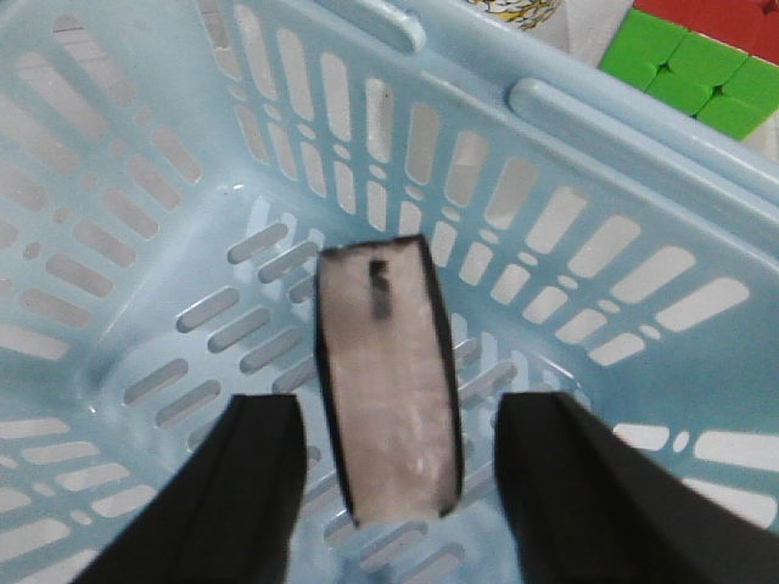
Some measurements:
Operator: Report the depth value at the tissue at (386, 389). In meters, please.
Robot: about 0.121 m
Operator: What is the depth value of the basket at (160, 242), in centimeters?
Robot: about 33.4 cm
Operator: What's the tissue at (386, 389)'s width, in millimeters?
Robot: about 28 mm
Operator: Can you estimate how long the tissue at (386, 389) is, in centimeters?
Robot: about 5.7 cm
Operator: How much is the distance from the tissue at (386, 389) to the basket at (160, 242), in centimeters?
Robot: about 25.1 cm
